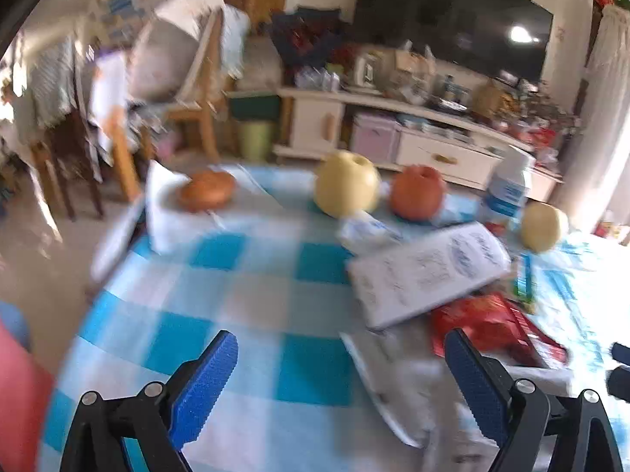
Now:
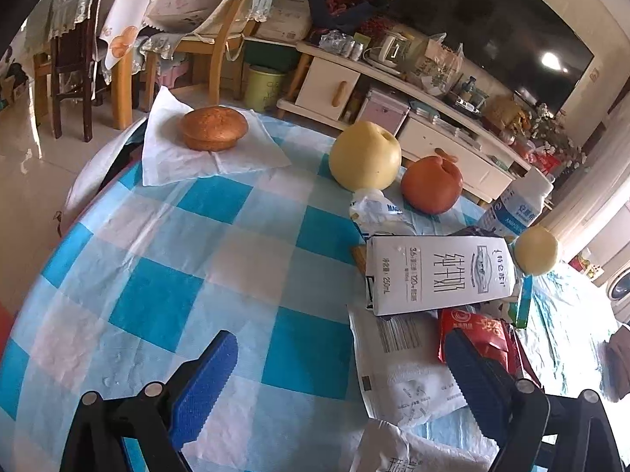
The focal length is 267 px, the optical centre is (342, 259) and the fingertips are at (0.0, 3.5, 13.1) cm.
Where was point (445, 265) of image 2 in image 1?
[425, 264]
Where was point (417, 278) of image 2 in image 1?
[400, 284]
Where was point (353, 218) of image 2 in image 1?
[342, 243]
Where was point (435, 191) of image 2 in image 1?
[419, 198]
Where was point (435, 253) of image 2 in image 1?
[412, 256]
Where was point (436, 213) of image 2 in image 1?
[426, 218]
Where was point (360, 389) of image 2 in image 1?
[373, 401]
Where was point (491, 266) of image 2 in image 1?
[473, 251]
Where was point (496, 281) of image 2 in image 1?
[485, 263]
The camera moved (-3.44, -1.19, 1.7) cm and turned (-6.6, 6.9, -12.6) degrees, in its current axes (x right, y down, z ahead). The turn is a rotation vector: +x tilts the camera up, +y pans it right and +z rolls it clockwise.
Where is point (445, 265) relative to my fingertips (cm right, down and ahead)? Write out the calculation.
Match in image 1: (425, 264)
Lens distortion: small
Without the rotation = (425, 264) rotated by (6.6, -6.9, 12.6) degrees = (391, 248)
Disparity in x = 391 - 445 = -54 px
Pixels from centre = 391 - 342 = 49 px
Depth = (focal length * move right - pixels from centre * move ahead) / disparity = (267 * (-3.44) - 49 * 1.7) / (-54) = (-918.48 - 83.3) / (-54) = -1001.78 / (-54) = 18.6 cm
Right of the camera ~ 7.5 cm
Down from the camera ~ 0.4 cm
Offset = (right, down, depth) - fingertips = (7.5, 0.4, 18.6) - (0.0, 3.5, 13.1) = (7.5, -3.1, 5.5) cm
Would the fingertips close on that exact spot? no
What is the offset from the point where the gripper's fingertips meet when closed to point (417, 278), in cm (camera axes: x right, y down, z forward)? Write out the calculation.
Match in image 1: (400, 284)
Lens distortion: small
Without the rotation = (400, 284) rotated by (6.6, -6.9, 12.6) degrees = (364, 261)
Disparity in x = 364 - 417 = -53 px
Pixels from centre = 364 - 342 = 22 px
Depth = (focal length * move right - pixels from centre * move ahead) / disparity = (267 * (-3.44) - 22 * 1.7) / (-53) = (-918.48 - 37.4) / (-53) = -955.88 / (-53) = 18.0 cm
Right of the camera = (x - centre x) * depth / focal length = (417 - 342) * 18.0 / 267 = 5.1 cm
Down from the camera = (y - centre y) * depth / focal length = (278 - 259) * 18.0 / 267 = 1.3 cm
Offset = (right, down, depth) - fingertips = (5.1, 1.3, 18.0) - (0.0, 3.5, 13.1) = (5.1, -2.2, 4.9) cm
Would the fingertips close on that exact spot? no
